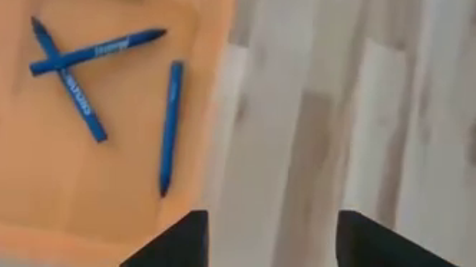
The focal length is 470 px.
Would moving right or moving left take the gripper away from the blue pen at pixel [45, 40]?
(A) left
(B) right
B
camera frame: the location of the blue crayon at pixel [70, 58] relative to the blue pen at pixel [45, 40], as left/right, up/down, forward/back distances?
Right by 0.017 meters, down by 0.011 meters and back by 0.003 meters.
